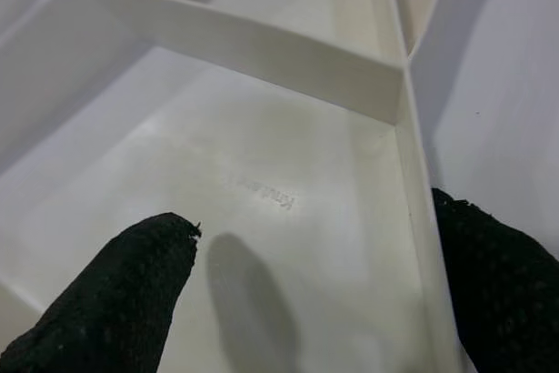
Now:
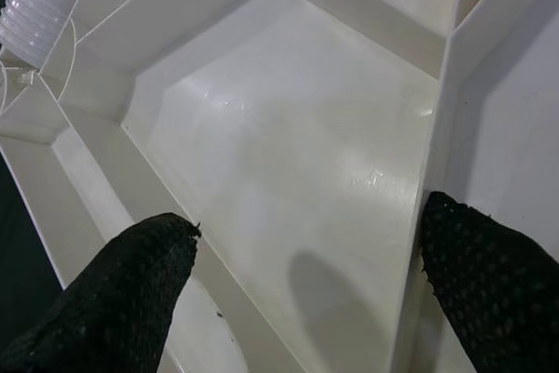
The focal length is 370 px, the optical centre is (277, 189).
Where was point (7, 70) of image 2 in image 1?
out of view
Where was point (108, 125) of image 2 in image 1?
out of view
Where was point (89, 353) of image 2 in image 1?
on the gripper
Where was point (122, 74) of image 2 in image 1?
out of view
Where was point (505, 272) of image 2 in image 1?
on the gripper
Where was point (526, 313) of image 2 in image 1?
on the gripper
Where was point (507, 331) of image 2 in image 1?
on the gripper
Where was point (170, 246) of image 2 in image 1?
on the gripper
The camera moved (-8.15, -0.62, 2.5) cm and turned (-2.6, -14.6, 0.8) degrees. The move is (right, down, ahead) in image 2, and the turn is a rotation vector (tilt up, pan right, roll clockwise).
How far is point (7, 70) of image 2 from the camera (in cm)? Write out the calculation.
Same point in image 1: out of view, so can't triangulate
Estimated depth ≈ 23.4 cm
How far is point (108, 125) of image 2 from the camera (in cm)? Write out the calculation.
Same point in image 1: out of view, so can't triangulate
Estimated depth ≈ 20.5 cm
